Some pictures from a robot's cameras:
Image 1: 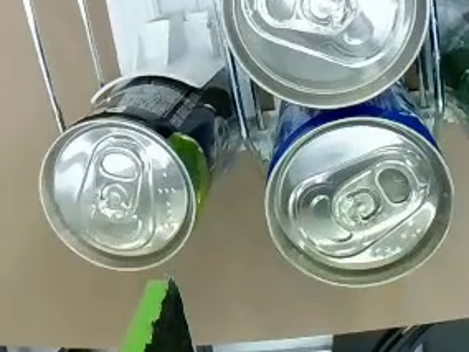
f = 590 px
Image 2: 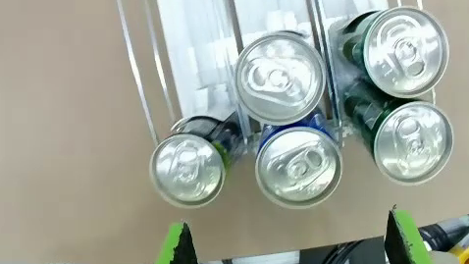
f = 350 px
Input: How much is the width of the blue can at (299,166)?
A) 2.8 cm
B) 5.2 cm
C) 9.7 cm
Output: B)
